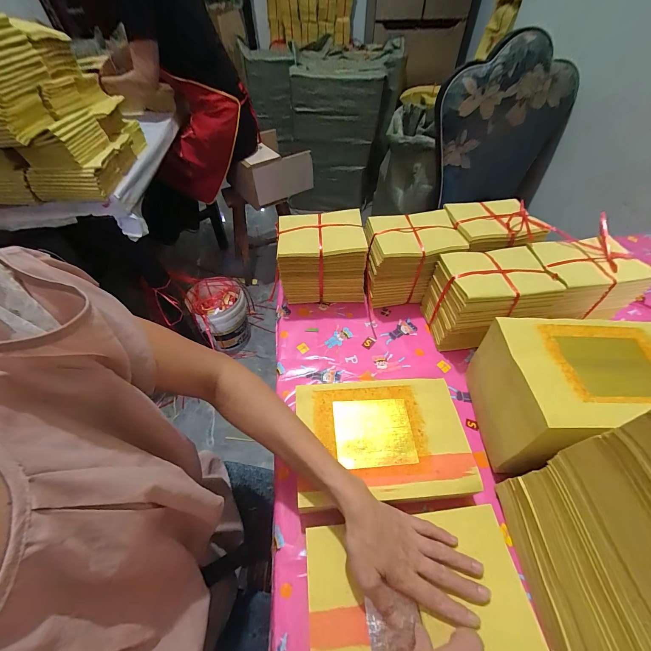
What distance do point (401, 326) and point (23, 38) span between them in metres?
1.08

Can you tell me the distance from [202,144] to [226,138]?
99mm

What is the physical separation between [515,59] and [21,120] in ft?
3.97

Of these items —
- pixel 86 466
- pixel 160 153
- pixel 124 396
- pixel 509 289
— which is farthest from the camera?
pixel 160 153

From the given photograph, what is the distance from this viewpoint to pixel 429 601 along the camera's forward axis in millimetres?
305

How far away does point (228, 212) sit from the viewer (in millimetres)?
1832

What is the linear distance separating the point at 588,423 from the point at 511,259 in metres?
0.31

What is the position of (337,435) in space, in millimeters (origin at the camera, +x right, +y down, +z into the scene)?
(16, 152, 411)

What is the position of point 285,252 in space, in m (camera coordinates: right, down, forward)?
(-0.070, -0.129, 0.522)

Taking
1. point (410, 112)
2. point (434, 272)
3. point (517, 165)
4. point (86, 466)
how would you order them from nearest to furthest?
point (86, 466) < point (434, 272) < point (517, 165) < point (410, 112)

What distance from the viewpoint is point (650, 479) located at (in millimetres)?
217

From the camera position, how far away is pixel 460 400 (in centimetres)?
49.6

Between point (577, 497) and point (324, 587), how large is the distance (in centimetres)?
27.2

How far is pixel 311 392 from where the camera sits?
0.45 m

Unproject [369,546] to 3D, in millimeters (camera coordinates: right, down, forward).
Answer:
(45, 225, 303)

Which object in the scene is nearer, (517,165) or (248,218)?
(517,165)

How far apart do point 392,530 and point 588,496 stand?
0.624 feet

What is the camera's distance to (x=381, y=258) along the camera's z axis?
52.6 cm

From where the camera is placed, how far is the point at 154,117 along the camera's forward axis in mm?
1207

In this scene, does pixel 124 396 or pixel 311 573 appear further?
pixel 311 573

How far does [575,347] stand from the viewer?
377mm

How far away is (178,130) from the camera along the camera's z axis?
1.21 meters
